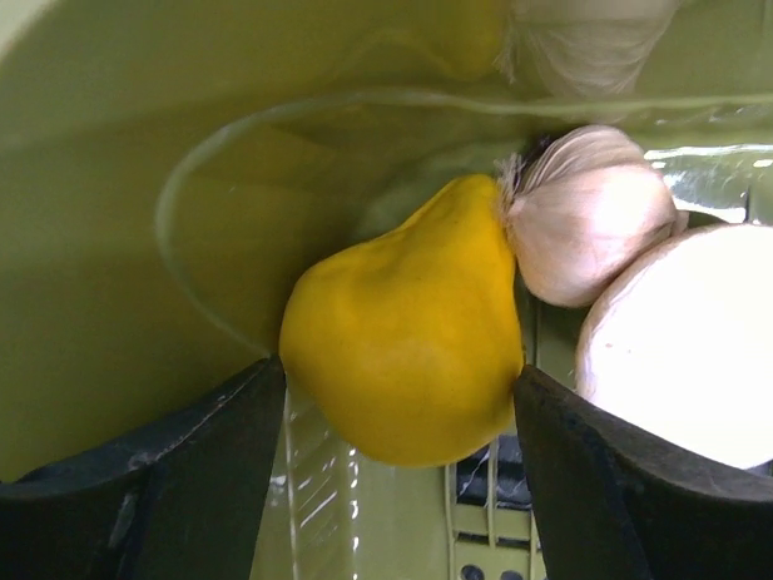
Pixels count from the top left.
Relative to the camera, the yellow plastic pear at column 400, row 326 sits at a depth of 13 centimetres.
The physical width of the yellow plastic pear at column 400, row 326 comes out to 6 centimetres.
